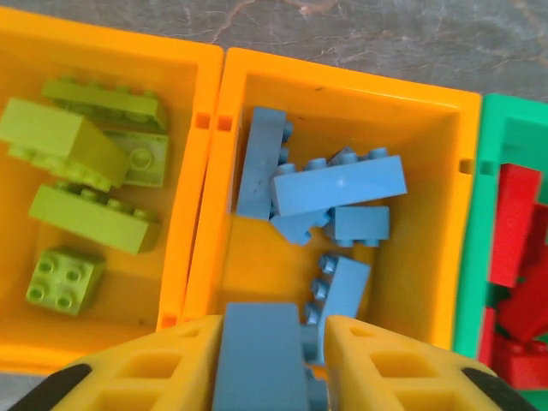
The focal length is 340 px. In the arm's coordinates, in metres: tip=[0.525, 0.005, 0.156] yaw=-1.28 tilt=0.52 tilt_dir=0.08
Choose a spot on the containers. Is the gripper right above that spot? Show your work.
Containers: at (214, 171)
Where the gripper would land: (274, 330)
Error right in the image ≈ -0.019 m
Error up in the image ≈ 0.054 m
Image right, in the arm's axes = (cos(yaw), sin(yaw)) = (cos(-1.28), sin(-1.28)) = (0.287, -0.958)
Image up, in the arm's axes = (-sin(yaw), cos(yaw)) = (0.958, 0.287)
Move = error right * image right + error up * image up = -0.019 * (0.287, -0.958) + 0.054 * (0.958, 0.287) = (0.046, 0.034) m
Target = tip + move = (0.525, 0.005) + (0.046, 0.034) = (0.571, 0.039) m
Length of the move = sqrt(0.046^2 + 0.034^2) = 0.057 m
Lined up (within 0.02 m)? 0.057 >= 0.02, so no
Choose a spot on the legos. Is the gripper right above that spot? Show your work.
Legos: at (342, 184)
Where the gripper would land: (274, 330)
Error right in the image ≈ 0.041 m
Error up in the image ≈ 0.049 m
Image right, in the arm's axes = (cos(yaw), sin(yaw)) = (cos(-1.28), sin(-1.28)) = (0.287, -0.958)
Image up, in the arm's axes = (-sin(yaw), cos(yaw)) = (0.958, 0.287)
Move = error right * image right + error up * image up = 0.041 * (0.287, -0.958) + 0.049 * (0.958, 0.287) = (0.059, -0.025) m
Target = tip + move = (0.525, 0.005) + (0.059, -0.025) = (0.584, -0.020) m
Length of the move = sqrt(0.059^2 + (-0.025)^2) = 0.064 m
Lined up (within 0.02 m)? 0.064 >= 0.02, so no
